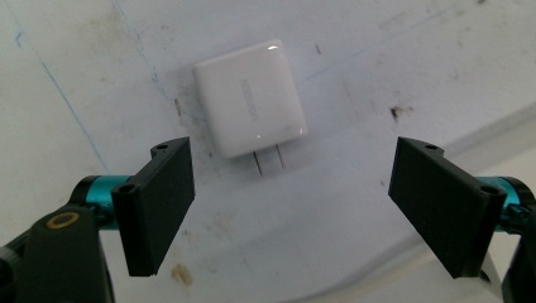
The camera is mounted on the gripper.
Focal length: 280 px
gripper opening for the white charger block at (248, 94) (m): 0.051
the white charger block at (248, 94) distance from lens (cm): 15.3
